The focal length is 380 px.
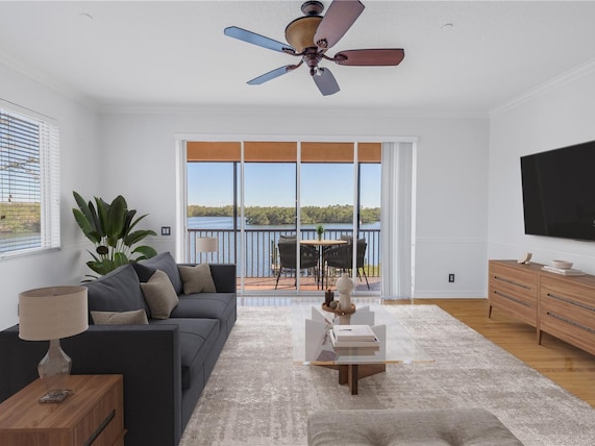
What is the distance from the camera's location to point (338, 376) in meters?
3.09

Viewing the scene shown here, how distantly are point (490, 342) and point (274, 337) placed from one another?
2.25 metres

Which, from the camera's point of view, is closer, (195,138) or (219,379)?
(219,379)

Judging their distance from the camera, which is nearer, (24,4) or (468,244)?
(24,4)

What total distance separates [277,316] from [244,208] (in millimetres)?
1874

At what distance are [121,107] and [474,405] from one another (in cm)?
567

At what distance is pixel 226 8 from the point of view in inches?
112

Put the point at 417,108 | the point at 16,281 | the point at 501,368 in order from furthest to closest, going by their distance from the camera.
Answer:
the point at 417,108 > the point at 16,281 > the point at 501,368

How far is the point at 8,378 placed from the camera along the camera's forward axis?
78.7 inches

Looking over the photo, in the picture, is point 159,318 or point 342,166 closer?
point 159,318

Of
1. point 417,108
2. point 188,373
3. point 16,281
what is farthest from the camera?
point 417,108

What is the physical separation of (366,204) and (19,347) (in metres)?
5.05

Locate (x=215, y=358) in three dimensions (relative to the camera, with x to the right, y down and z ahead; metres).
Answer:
(-0.68, 1.13, 3.19)

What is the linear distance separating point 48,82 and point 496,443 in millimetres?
5261

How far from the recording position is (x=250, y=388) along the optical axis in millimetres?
2914

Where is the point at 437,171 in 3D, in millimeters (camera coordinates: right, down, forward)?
(2142, -791, 5889)

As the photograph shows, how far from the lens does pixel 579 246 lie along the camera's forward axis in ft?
13.1

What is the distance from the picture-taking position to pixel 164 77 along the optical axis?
14.3 feet

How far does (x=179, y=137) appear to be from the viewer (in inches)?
226

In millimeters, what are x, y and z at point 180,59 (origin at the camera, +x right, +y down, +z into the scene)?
(-1163, -1626, 3825)

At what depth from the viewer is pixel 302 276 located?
672cm

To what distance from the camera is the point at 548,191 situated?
4.29m

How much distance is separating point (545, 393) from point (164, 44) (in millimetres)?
4231
